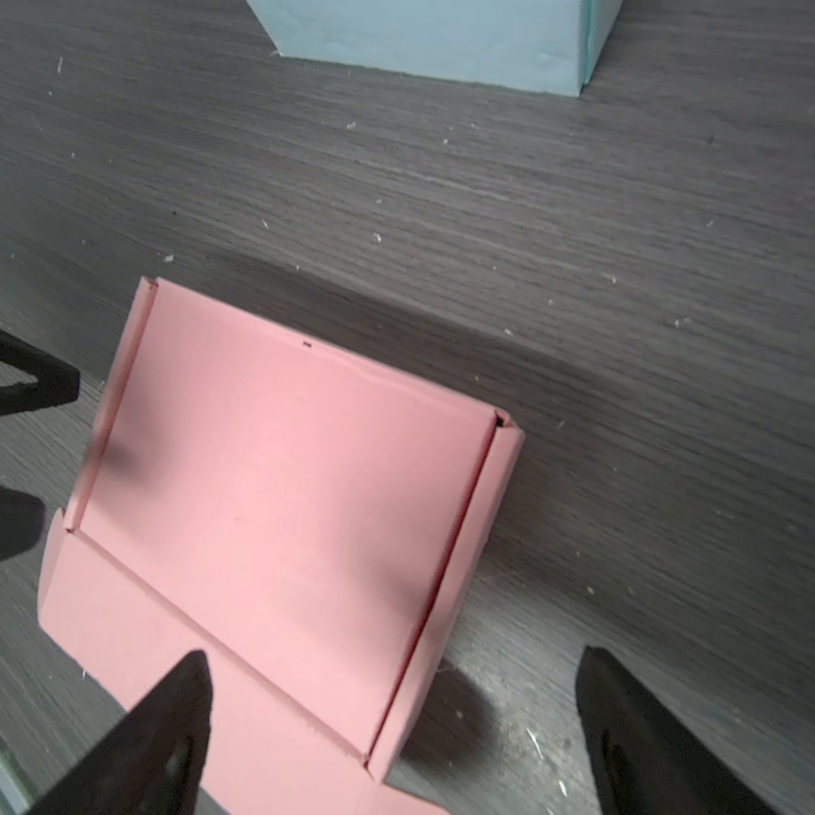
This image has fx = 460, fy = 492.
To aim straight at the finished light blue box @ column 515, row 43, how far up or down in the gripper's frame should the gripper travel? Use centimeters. Up by 12.3 centimetres
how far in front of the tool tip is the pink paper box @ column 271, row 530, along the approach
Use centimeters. 5.5 centimetres
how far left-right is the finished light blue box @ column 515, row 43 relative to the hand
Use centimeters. Right by 4.3 centimetres
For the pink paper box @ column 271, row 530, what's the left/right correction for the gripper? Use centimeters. Left by 3.9 centimetres
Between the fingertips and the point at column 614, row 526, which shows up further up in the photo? The point at column 614, row 526
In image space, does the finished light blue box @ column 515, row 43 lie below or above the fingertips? Above
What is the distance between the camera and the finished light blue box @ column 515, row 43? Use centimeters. 15.7 centimetres
